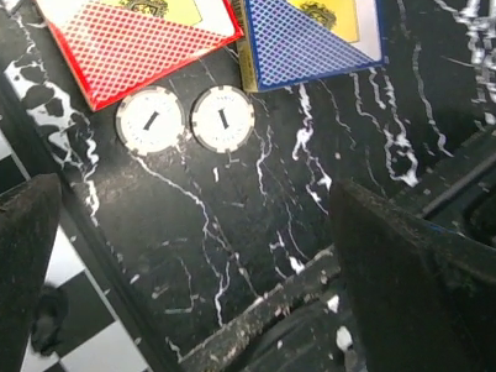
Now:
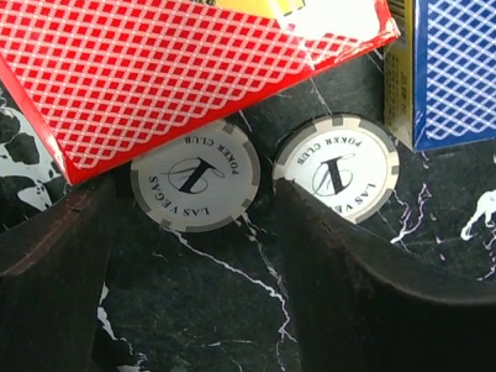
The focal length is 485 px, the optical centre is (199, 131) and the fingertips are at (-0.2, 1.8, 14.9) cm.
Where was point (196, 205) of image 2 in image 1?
[152, 138]
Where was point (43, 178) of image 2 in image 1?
[65, 125]
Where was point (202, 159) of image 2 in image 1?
[154, 110]
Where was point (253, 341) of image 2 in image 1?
[188, 239]
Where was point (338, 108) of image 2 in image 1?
[220, 82]
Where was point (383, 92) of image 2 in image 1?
[240, 73]
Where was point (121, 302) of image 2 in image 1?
[107, 211]
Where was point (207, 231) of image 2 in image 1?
[159, 155]
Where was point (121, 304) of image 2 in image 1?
[107, 213]
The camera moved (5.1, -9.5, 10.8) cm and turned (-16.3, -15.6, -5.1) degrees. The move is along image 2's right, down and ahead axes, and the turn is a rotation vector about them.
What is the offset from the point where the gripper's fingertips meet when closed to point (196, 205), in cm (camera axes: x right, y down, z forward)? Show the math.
Match in image 1: (152, 138)
Lens distortion: small
Corrected for the turn = (152, 138) rotated by (16.3, 15.6, 5.1) degrees = (293, -3)
Disparity in y = -3 - 205 = -208 px
Pixels from centre = -3 - 131 = -134 px
Depth = (focal length · move down - pixels from centre · move ahead) / disparity = (485 · (-9.5) - (-134) · 10.8) / (-208) = (-4607.5 - (-1447.2)) / (-208) = -3160.3 / (-208) = 15.2 cm
Right of the camera = (x - centre x) · depth / focal length = (196 - 199) · 15.2 / 485 = -0.1 cm
Down from the camera = (y - centre y) · depth / focal length = (205 - 131) · 15.2 / 485 = 2.3 cm
From the fingertips = (right, down, depth) - fingertips = (-0.1, 2.3, 15.2) - (-0.2, 1.8, 14.9) = (0.1, 0.5, 0.3) cm
Would closing now pinch that exact spot? yes
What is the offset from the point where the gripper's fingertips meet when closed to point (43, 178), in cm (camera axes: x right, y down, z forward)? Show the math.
Match in image 1: (65, 125)
Lens distortion: small
Corrected for the turn = (65, 125) rotated by (16.3, 15.6, 5.1) degrees = (205, -21)
Disparity in y = -21 - 178 = -199 px
Pixels from centre = -21 - 131 = -152 px
Depth = (focal length · move down - pixels from centre · move ahead) / disparity = (485 · (-9.5) - (-152) · 10.8) / (-199) = (-4607.5 - (-1641.6)) / (-199) = -2965.9 / (-199) = 14.9 cm
Right of the camera = (x - centre x) · depth / focal length = (43 - 199) · 14.9 / 485 = -4.8 cm
Down from the camera = (y - centre y) · depth / focal length = (178 - 131) · 14.9 / 485 = 1.4 cm
From the fingertips = (right, down, depth) - fingertips = (-4.8, 1.4, 14.9) - (-0.2, 1.8, 14.9) = (-4.6, -0.4, 0.0) cm
Would closing now pinch that exact spot? maybe
